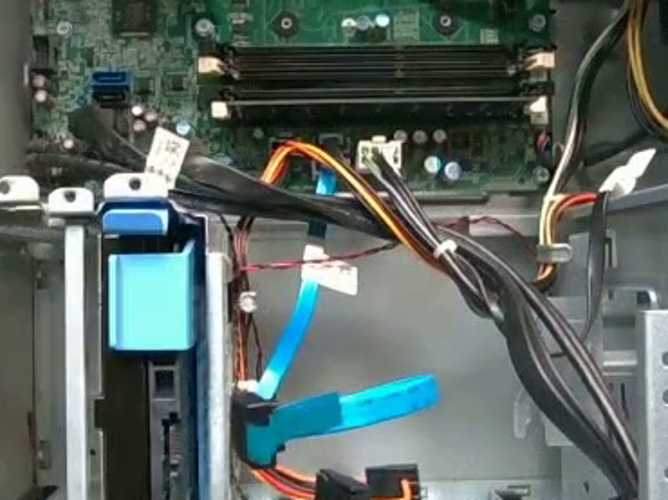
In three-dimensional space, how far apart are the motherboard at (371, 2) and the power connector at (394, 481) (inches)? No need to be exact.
approximately 9 inches
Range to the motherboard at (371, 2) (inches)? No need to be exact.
approximately 13 inches
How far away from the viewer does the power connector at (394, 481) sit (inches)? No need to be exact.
approximately 8 inches
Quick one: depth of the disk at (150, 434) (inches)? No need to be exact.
approximately 8 inches
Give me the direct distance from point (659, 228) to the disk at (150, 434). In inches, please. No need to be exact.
approximately 7 inches
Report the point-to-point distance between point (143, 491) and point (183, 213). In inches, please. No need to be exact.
approximately 3 inches
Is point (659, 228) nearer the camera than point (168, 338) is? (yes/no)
no
